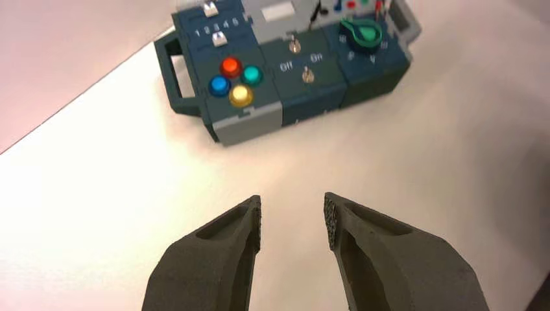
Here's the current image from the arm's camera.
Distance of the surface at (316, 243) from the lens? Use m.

From where the picture was taken, the surface at (316, 243) is about 0.425 metres away.

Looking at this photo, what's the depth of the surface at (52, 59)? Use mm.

The distance from the camera to the surface at (52, 59) is 414 millimetres.

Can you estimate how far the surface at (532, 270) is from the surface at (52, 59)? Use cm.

The estimated distance from the surface at (532, 270) to the surface at (52, 59) is 77.8 centimetres.

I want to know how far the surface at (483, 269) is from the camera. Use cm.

In this image, the depth of the surface at (483, 269) is roughly 41.4 centimetres.

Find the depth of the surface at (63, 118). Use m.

The surface at (63, 118) sits 0.479 metres from the camera.

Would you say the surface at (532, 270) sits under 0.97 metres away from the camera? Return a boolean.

true

